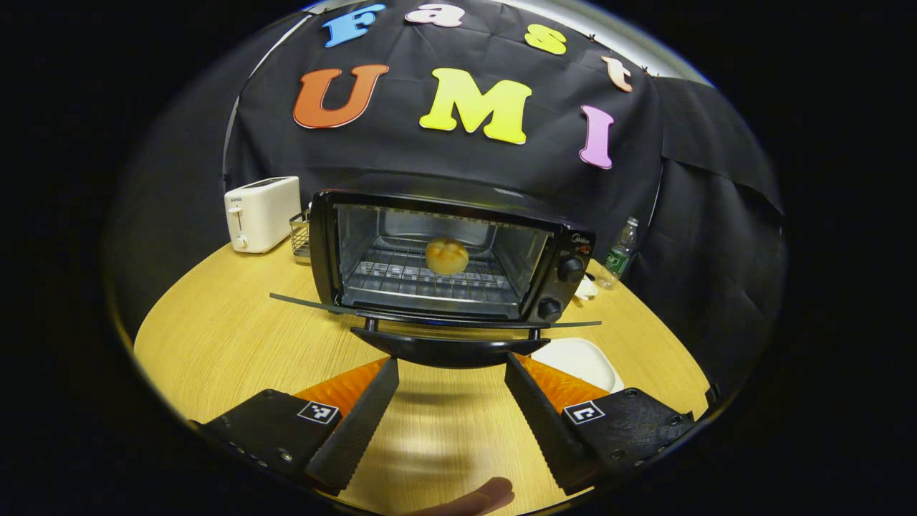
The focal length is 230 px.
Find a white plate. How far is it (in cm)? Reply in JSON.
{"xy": [571, 355], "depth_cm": 27.2}
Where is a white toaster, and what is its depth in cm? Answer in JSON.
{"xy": [272, 198], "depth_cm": 34.1}
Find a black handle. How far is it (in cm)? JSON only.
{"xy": [453, 353], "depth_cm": 13.0}
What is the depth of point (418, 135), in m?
0.54
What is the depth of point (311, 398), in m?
0.07
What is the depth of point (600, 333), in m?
0.32
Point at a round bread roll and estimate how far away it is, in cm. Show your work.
Position in the image: (447, 255)
Endpoints: (425, 256), (468, 256)
Span in the image = 468 - 425 = 43 px
True span: about 6.1 cm
Distance = focal length * true span / span in the image = 230 * 6.1 / 43 = 32.6 cm
